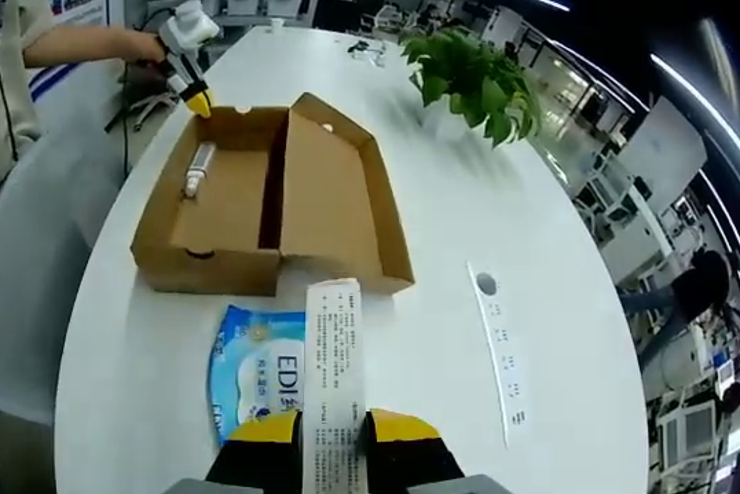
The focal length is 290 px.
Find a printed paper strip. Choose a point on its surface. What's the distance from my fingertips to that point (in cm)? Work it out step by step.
Where the fingertips would meet: pixel (358, 403), depth: about 12.8 cm
Printed paper strip: pixel (333, 373), depth: about 12.3 cm
Ahead = object depth - fingertip depth = 12.3 - 12.8 = -0.5 cm
Right of the fingertips: about -1.2 cm
Down from the fingertips: about -1.7 cm
Total distance = sqrt(ahead^2 + right^2 + down^2) = sqrt((-0.5)^2 + (-1.2)^2 + (-1.7)^2) = 2.1 cm
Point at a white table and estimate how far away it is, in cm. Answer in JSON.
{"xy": [443, 306], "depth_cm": 37.7}
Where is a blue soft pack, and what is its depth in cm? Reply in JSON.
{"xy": [262, 387], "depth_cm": 24.8}
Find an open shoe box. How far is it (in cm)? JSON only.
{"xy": [263, 196], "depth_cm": 40.6}
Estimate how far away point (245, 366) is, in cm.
25.5
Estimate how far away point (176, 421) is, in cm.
24.1
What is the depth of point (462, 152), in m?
0.63
